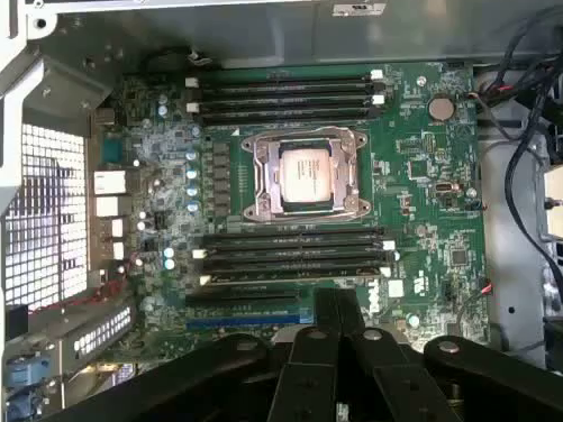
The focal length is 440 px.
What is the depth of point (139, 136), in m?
0.36
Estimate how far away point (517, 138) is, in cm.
36.2
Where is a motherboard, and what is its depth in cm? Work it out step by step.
Position in the image: (288, 183)
Endpoints: (127, 219), (482, 205)
Size in the image = sqrt((482 - 127)^2 + (219 - 205)^2) = 355 px
Physical size ≈ 28.8 cm
Depth = focal length * physical size / size in the image = 440 * 28.8 / 355 = 35.7 cm
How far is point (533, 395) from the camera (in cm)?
8.3
